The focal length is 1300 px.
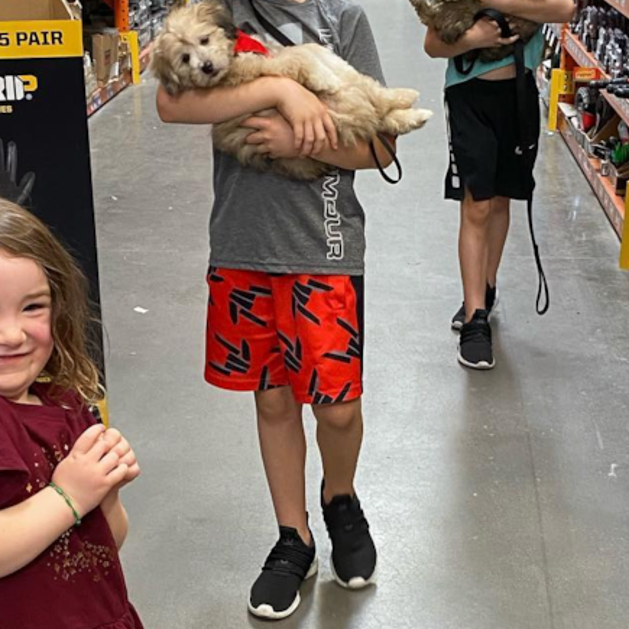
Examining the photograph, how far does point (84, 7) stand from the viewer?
917 cm

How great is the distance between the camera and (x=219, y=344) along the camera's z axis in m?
2.52

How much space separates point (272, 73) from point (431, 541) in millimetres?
1201

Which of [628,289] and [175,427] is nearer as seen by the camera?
[175,427]

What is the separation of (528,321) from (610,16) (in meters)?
2.80

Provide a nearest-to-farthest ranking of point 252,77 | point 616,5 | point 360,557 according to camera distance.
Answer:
point 252,77, point 360,557, point 616,5

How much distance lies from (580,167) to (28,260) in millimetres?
5629

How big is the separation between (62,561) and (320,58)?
47.6 inches

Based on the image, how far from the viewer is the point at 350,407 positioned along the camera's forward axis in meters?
2.54

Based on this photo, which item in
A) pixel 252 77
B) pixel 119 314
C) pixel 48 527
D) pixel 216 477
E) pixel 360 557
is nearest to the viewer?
pixel 48 527

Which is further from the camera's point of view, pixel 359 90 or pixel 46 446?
pixel 359 90

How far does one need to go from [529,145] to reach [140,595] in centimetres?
190

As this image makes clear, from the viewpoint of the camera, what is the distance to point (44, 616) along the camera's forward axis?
136cm

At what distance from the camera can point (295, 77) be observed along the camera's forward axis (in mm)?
2287

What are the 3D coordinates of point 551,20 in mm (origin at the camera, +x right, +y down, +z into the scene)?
(657, -810, 3642)

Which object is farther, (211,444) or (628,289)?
(628,289)

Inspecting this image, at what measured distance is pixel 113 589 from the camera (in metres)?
1.44

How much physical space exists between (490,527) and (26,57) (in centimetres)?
147

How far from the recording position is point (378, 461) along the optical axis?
11.0ft

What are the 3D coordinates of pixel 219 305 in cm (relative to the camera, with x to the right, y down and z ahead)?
(-18, -2, 249)

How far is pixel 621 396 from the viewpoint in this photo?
3.76 m

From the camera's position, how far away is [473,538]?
2.96 meters

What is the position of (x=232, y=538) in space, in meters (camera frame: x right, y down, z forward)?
(-0.19, 0.52, 2.97)
